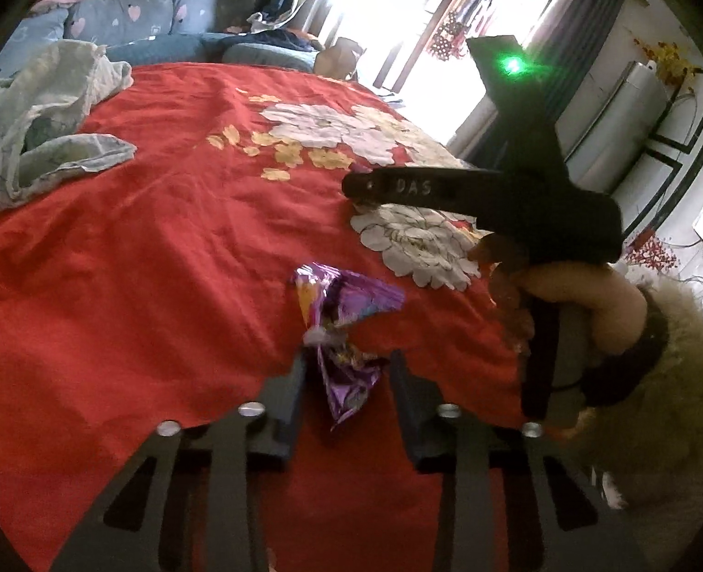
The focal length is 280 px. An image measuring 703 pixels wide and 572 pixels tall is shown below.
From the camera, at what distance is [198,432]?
0.06 m

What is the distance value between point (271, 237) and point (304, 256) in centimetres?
2.2

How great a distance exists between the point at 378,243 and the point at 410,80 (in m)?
2.61

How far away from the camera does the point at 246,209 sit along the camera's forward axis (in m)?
0.16

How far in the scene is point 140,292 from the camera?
0.10m

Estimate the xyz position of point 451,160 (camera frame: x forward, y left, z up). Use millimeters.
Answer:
(370, -148, 185)

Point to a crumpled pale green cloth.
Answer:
(44,122)

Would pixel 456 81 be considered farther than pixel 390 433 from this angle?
Yes

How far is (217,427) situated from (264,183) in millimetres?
166

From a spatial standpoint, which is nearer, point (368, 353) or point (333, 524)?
point (333, 524)

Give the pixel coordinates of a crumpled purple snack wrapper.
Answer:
[341,334]

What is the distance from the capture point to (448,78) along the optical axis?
2.11 meters

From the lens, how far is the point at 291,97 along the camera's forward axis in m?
0.33

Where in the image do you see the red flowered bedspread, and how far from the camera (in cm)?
[145, 283], 10.3 cm

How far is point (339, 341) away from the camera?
0.12 m

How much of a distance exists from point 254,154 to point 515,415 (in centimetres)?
26.8

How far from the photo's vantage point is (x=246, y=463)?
55mm

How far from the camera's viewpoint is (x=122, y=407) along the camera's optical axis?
7.2cm

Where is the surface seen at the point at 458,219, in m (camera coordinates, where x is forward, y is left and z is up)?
(0.276, -0.112, 0.070)

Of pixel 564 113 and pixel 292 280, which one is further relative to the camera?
pixel 564 113
